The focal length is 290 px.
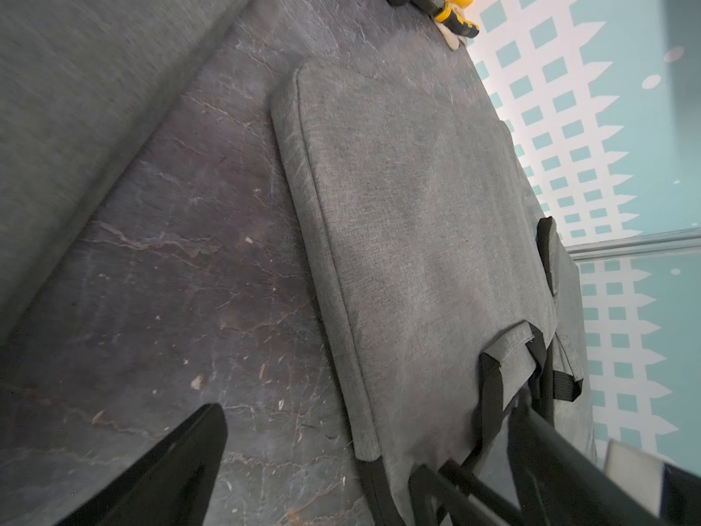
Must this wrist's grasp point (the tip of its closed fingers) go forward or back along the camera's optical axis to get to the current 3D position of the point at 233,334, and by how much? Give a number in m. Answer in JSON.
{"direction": "forward", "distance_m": 0.057}

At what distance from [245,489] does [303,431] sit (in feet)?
0.12

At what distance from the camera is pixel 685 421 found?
51.2cm

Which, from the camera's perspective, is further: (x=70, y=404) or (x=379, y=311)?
(x=379, y=311)

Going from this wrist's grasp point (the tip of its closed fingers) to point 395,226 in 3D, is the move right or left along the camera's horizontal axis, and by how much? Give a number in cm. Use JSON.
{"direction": "right", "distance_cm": 2.7}

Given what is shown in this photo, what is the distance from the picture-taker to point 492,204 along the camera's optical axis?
33.0cm

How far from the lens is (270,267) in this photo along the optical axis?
0.17 meters

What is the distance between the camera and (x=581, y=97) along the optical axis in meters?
0.48

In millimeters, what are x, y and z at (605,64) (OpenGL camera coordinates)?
(397, 289, -432)

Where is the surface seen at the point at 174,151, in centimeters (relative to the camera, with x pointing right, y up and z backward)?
(-8.4, 5.0, -14.3)

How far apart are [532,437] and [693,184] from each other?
0.78 metres

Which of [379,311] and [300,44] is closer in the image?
[379,311]

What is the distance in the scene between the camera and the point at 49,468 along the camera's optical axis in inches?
4.18

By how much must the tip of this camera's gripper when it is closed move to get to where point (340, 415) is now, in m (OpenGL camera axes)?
(-0.010, -0.044, -0.096)

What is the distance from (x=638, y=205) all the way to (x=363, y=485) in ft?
2.57

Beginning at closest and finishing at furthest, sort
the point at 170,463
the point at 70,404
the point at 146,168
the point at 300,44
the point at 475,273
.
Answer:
1. the point at 170,463
2. the point at 70,404
3. the point at 146,168
4. the point at 300,44
5. the point at 475,273

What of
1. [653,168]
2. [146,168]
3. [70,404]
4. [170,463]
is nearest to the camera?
[170,463]

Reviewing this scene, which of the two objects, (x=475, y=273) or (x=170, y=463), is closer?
(x=170, y=463)

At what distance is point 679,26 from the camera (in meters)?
0.37

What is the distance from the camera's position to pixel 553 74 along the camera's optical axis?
46.5cm

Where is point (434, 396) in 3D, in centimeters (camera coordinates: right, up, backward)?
(6.2, -9.0, -21.2)

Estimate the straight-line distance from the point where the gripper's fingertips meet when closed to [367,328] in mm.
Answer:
76

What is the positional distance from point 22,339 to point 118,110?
0.08 meters

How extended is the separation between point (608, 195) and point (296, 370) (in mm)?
761

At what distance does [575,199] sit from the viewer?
25.47 inches

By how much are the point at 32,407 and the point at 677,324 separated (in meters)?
0.91

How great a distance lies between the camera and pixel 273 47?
0.620ft
